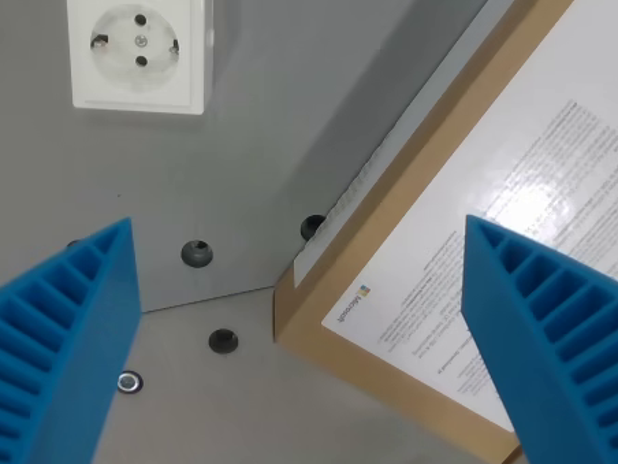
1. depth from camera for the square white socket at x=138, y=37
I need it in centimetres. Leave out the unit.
39.2
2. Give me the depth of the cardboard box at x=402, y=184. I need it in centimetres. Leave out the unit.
39.7
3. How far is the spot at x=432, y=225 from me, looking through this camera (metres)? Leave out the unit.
0.405
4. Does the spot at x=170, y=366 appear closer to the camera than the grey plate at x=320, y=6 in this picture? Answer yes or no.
No.
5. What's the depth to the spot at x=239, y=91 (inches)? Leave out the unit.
17.2
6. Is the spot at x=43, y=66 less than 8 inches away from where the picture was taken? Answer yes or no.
No.
